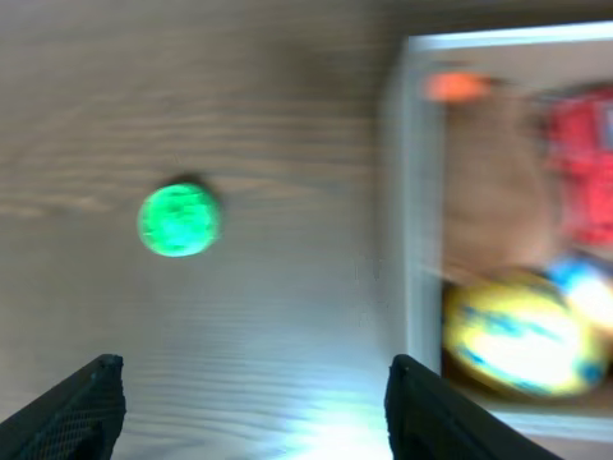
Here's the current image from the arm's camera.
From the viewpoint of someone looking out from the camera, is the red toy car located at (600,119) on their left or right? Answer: right
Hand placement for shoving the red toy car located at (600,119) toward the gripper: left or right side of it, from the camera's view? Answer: right
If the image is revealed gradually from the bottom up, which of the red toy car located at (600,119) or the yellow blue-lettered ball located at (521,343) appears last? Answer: the red toy car
